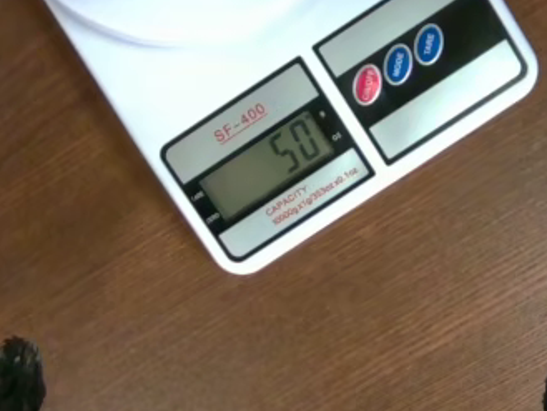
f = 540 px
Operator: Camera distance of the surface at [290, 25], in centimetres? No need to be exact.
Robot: 21 centimetres
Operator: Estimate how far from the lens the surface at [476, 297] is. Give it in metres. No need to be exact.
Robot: 0.22 metres
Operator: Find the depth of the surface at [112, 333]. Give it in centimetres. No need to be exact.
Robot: 24 centimetres
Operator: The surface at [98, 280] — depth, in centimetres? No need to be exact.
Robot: 24 centimetres
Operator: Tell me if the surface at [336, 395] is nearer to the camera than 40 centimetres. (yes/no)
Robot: Yes
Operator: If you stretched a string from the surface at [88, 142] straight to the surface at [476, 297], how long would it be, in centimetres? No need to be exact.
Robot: 18 centimetres
